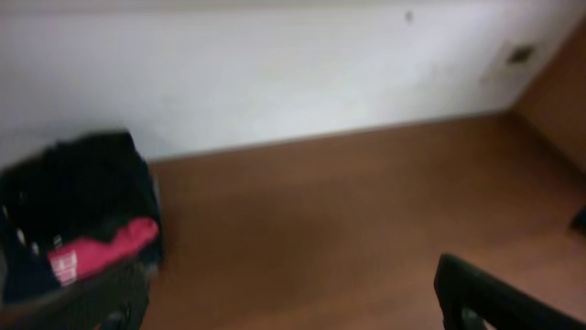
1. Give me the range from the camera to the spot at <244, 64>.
62.9 cm
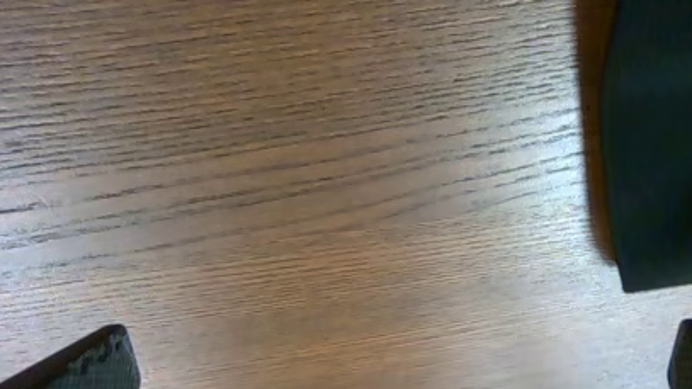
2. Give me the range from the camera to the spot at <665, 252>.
17.8 cm
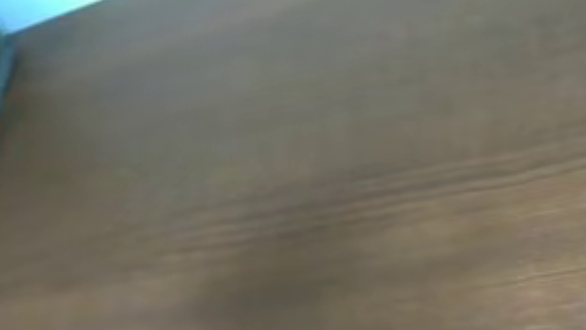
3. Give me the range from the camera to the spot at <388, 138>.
55.3 cm
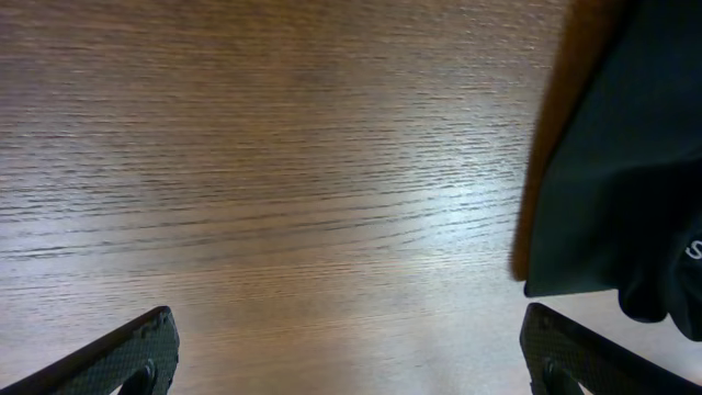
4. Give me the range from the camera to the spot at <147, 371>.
8.2 cm
